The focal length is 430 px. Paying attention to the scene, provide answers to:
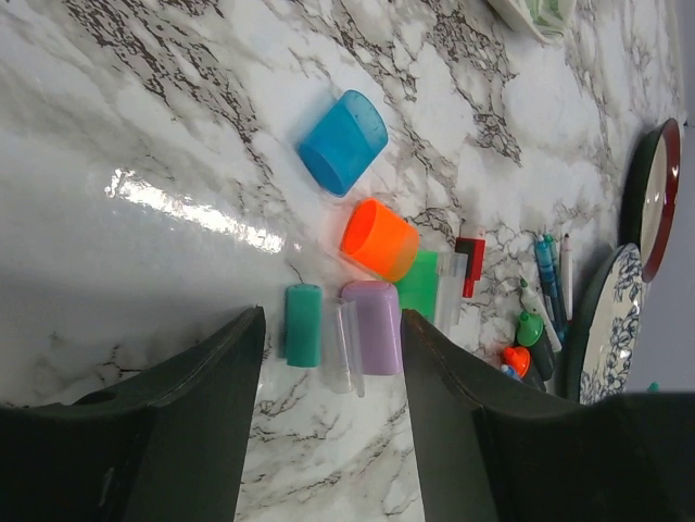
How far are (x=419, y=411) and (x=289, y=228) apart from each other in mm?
80

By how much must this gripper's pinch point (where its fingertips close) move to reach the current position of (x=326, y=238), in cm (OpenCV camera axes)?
(-0.3, -3.0, 2.2)

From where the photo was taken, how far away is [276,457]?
0.556 ft

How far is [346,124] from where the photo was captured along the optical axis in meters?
0.153

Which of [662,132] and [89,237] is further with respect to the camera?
[662,132]

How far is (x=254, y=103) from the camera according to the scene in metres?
0.140

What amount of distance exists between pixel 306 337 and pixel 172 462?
0.086 m

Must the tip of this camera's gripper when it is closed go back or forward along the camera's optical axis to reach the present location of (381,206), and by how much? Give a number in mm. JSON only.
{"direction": "forward", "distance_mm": 26}

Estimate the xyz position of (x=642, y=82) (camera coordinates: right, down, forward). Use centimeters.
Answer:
(32.8, -20.6, 47.2)

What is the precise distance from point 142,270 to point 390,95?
12.5cm

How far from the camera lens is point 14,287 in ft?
0.334

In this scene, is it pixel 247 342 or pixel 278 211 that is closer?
pixel 247 342

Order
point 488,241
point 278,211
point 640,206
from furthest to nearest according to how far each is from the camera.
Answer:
point 640,206 > point 488,241 > point 278,211

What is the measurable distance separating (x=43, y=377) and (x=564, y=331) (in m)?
0.379

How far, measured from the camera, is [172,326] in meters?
0.131

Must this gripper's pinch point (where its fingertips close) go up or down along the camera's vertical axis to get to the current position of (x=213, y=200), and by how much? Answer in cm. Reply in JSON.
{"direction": "up", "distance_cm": 3.9}

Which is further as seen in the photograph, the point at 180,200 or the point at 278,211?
the point at 278,211

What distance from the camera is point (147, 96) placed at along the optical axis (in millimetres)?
116

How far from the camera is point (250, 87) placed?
5.42 inches

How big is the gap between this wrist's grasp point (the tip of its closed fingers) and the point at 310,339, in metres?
0.016

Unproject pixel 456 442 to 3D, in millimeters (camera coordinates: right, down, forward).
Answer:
(19, 31, 74)

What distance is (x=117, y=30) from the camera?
10.9 cm

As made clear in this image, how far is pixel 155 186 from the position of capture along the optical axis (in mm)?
122

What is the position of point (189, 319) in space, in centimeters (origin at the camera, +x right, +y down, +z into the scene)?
(-5.1, 1.7, 13.5)

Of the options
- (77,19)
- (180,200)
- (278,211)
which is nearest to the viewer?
(77,19)

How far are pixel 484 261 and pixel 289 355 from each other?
0.157 meters

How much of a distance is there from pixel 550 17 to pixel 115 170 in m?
0.273
